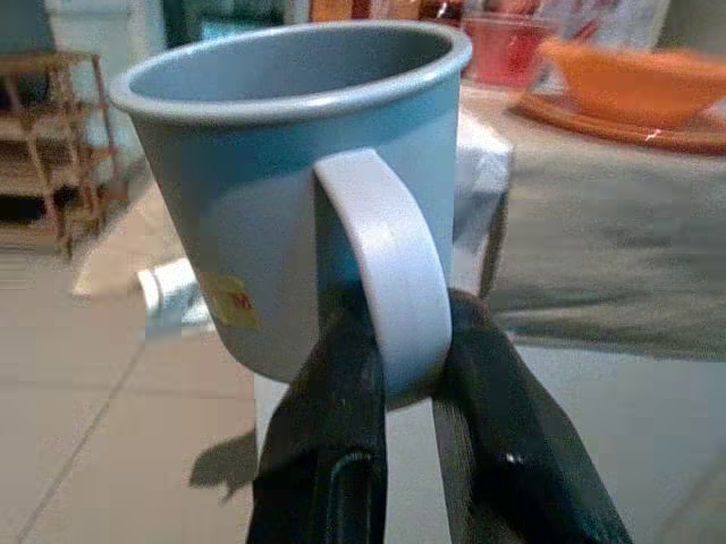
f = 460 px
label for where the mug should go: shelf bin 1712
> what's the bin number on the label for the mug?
the label says bin 1712.
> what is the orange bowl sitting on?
it's sitting on an orange-brown plate or tray.
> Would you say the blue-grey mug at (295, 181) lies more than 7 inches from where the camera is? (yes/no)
No
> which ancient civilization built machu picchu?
the inca
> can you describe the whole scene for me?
a dark two-fingered gripper is holding a blue-grey mug by its handle, close to the camera. behind it there's a cloth-covered surface with an orange bowl on it, and a wooden shelf stands off to the left on a light tiled floor. the background is a bit blurry.
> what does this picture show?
it shows a gripper holding up a mug by the handle in a room with a tiled floor.
